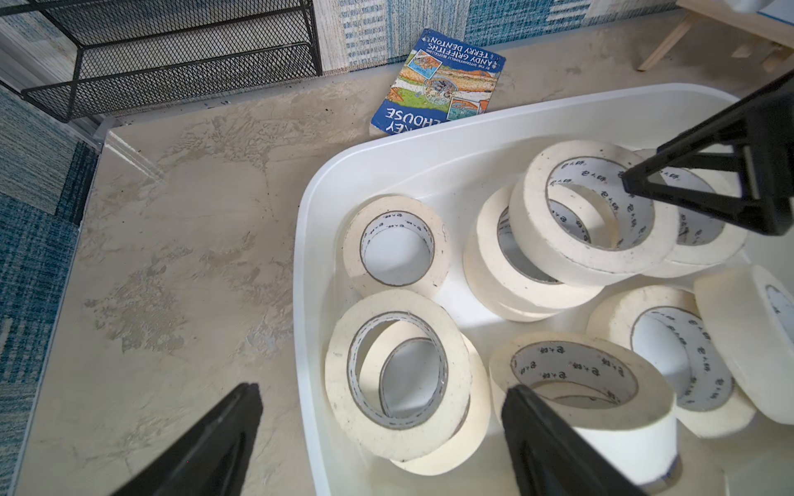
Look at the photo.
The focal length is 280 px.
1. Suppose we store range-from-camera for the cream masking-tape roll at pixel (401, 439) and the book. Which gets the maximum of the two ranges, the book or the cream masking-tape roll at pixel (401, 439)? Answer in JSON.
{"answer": "the book"}
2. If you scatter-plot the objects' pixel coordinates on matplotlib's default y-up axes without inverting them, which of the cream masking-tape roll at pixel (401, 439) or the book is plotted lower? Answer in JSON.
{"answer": "the book"}
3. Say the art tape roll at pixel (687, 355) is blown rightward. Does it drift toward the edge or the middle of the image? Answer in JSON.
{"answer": "the edge"}
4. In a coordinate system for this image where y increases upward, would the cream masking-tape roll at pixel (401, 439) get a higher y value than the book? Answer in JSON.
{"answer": "no"}
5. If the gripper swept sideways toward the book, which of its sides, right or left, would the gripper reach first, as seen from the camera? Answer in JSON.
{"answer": "left"}
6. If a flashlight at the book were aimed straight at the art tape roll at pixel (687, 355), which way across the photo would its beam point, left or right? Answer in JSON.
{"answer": "right"}
